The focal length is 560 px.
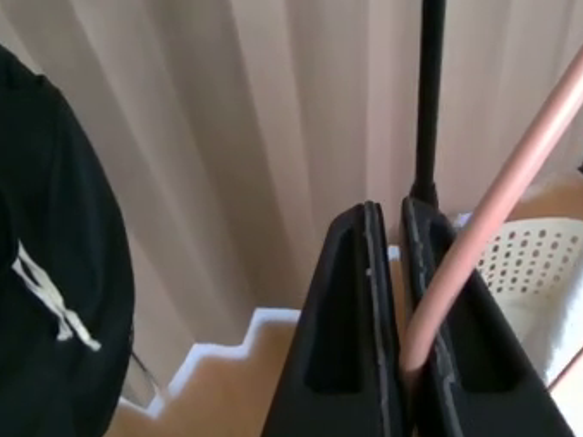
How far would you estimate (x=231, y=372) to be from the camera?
1.44 m

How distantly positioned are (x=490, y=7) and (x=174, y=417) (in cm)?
116.3

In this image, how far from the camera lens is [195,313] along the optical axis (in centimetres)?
133.1

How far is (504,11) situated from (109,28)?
772mm

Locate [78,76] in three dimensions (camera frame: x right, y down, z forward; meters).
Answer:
(-0.304, -0.204, 0.858)

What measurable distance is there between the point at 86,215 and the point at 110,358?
0.18m

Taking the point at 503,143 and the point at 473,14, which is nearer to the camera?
the point at 473,14

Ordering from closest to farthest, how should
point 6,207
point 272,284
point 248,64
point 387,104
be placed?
1. point 6,207
2. point 248,64
3. point 387,104
4. point 272,284

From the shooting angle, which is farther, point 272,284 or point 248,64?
point 272,284

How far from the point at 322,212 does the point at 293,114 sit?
298mm

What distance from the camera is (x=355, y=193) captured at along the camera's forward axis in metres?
1.30

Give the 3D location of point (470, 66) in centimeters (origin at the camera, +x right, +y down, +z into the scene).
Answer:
(38.7, -32.8, 120.1)

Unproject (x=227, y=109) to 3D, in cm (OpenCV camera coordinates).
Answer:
(-10.8, -19.0, 101.3)

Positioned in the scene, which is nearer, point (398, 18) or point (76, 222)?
point (76, 222)

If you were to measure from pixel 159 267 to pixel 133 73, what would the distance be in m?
0.44

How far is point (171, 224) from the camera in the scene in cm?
108.8

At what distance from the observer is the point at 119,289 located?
24.98 inches

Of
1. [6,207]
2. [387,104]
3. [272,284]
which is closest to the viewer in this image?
[6,207]

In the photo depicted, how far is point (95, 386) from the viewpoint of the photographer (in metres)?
0.65

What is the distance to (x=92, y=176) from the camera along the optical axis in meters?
0.57

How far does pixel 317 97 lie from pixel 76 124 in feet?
2.09

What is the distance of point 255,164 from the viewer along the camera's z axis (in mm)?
1106

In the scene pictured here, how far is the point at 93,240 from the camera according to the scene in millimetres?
588
